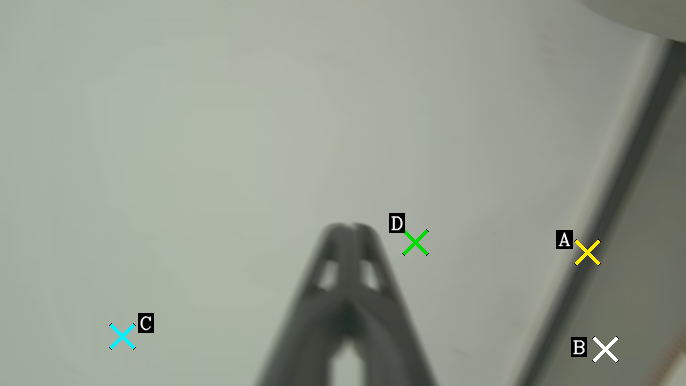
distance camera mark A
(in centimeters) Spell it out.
sixty-seven centimetres

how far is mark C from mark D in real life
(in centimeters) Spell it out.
fifty-five centimetres

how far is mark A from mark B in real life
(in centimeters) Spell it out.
seventeen centimetres

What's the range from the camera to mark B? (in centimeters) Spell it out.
sixty-five centimetres

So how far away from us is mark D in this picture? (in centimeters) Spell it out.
sixty-six centimetres

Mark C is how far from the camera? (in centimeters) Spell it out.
seventy-two centimetres

